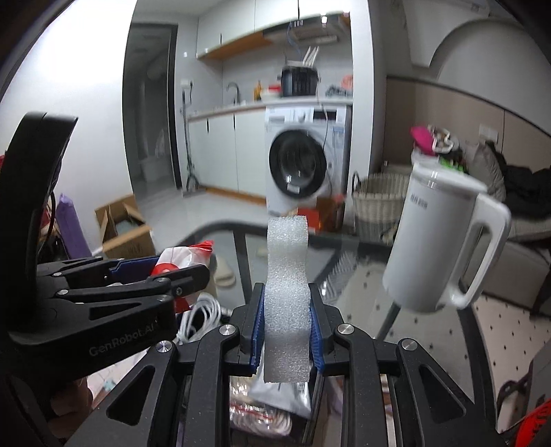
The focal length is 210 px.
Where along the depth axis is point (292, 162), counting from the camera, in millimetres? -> 1410 millimetres
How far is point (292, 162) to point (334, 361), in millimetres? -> 1461 millimetres
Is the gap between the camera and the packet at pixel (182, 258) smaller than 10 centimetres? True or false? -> False
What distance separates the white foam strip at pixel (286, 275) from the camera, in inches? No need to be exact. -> 4 inches
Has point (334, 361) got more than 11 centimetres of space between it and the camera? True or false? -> False
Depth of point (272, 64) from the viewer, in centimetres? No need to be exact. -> 161 centimetres
